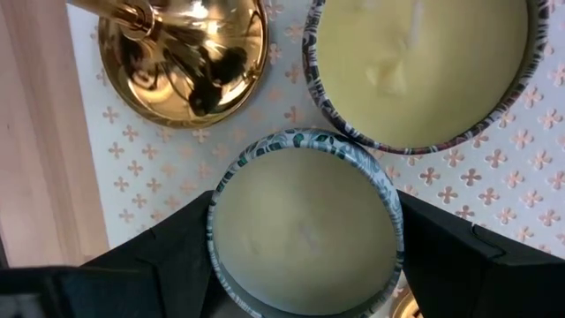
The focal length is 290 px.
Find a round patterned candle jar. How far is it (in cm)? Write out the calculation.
Pixel: (306, 244)
Edge pixels: (208, 223), (402, 223)
Size in pixels = 402 - 208 = 194 px
Real size ≈ 5.7 cm
Depth = focal length · real size / size in pixels = 290 · 5.7 / 194 = 8.5 cm
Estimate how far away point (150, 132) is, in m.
0.126
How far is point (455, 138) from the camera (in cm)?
8.1
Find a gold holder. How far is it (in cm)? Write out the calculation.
Pixel: (183, 47)
Edge pixels: (103, 64), (265, 64)
Size in pixels = 265 - 103 = 162 px
Real size ≈ 6.1 cm
Depth = focal length · real size / size in pixels = 290 · 6.1 / 162 = 10.9 cm
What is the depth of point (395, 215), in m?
0.079
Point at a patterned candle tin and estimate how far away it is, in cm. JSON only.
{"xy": [540, 38], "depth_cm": 6.9}
